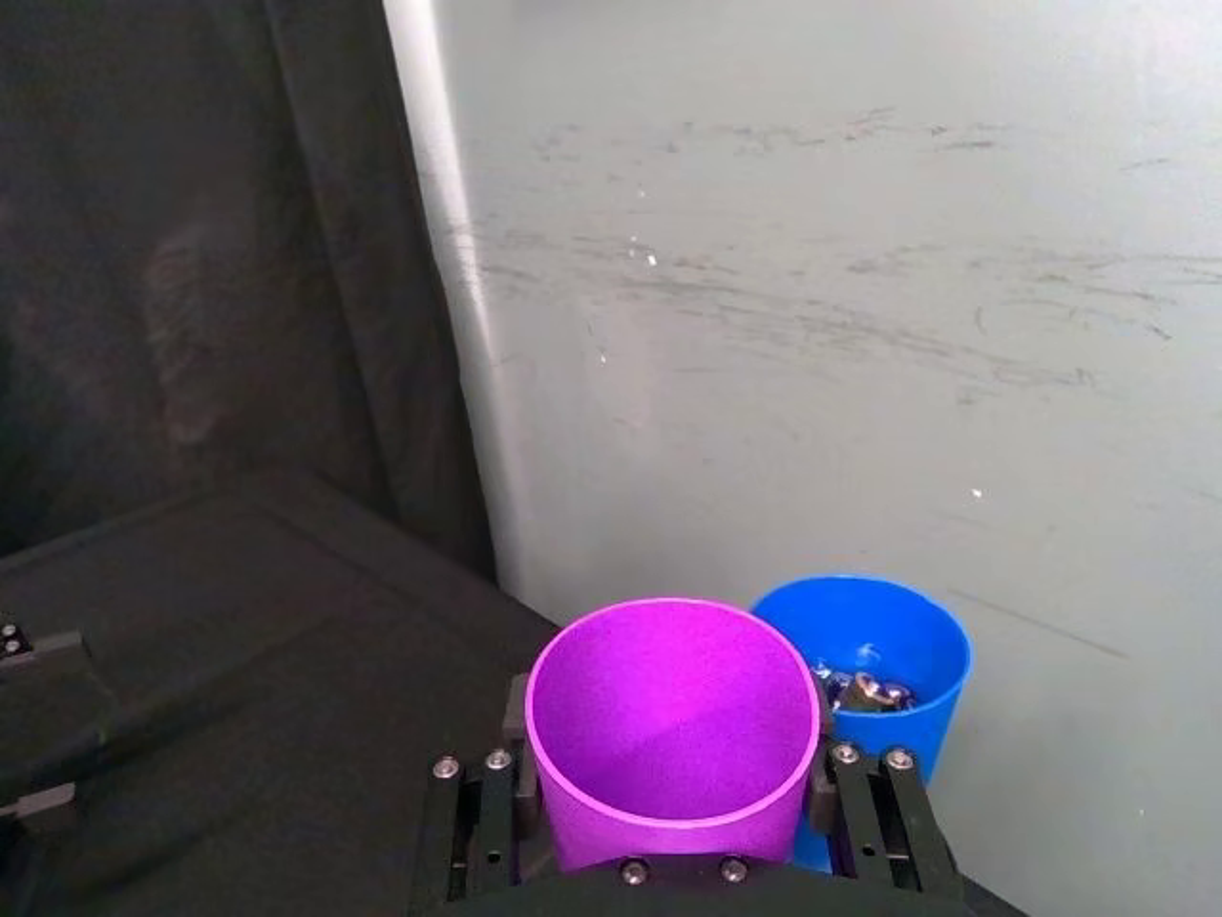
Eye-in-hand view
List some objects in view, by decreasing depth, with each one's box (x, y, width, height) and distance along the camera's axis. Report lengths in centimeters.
- blue cup: [754, 577, 218, 292], 24.0 cm
- metal nut: [823, 671, 30, 34], 22.7 cm
- metal nut: [882, 682, 33, 29], 21.6 cm
- metal nut: [621, 860, 28, 26], 9.8 cm
- metal nut: [720, 856, 28, 29], 9.6 cm

